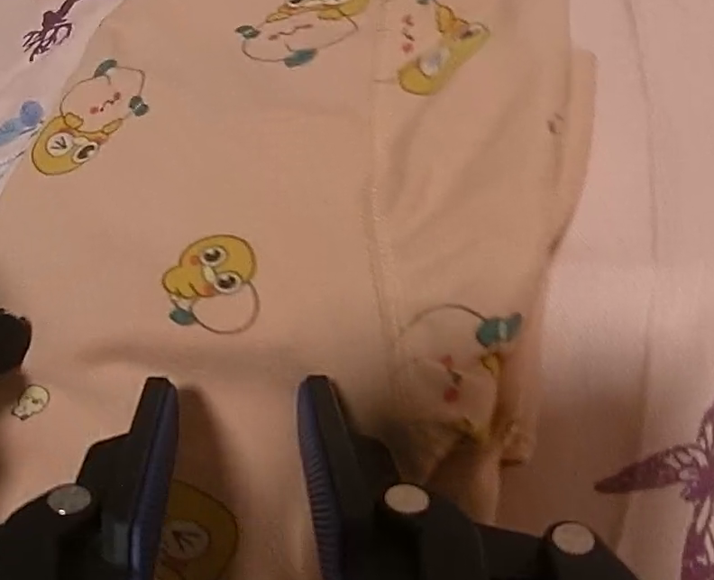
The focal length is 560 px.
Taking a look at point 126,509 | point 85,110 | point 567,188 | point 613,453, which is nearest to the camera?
point 126,509

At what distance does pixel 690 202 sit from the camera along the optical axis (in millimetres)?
137

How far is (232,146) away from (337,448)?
3.61 inches

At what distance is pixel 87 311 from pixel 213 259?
3.8 centimetres

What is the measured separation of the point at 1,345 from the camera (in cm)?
12.6

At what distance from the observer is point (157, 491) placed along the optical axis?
0.08 metres

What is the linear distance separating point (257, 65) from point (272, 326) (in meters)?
0.09

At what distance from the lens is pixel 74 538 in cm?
6.5

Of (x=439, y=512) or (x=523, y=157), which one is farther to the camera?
(x=523, y=157)

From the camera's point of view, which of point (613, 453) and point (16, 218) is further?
point (16, 218)

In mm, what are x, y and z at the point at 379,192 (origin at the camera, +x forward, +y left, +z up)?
(128, -6, 23)

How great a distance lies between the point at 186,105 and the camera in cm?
15.8

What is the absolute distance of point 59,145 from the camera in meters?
0.16

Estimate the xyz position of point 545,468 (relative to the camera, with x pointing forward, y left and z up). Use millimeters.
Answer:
(116, -44, -40)

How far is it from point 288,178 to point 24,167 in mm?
103

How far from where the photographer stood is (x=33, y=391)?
0.13 meters

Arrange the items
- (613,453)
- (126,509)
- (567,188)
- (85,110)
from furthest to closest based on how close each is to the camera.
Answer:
(85,110)
(567,188)
(613,453)
(126,509)

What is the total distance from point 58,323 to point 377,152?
0.10 metres

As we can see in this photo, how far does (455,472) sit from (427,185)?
0.06 meters

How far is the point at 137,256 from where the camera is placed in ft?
0.44

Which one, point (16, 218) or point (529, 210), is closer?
point (529, 210)

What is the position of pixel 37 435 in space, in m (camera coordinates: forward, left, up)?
(0.128, 0.085, -0.041)

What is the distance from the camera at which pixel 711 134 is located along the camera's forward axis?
14.5cm
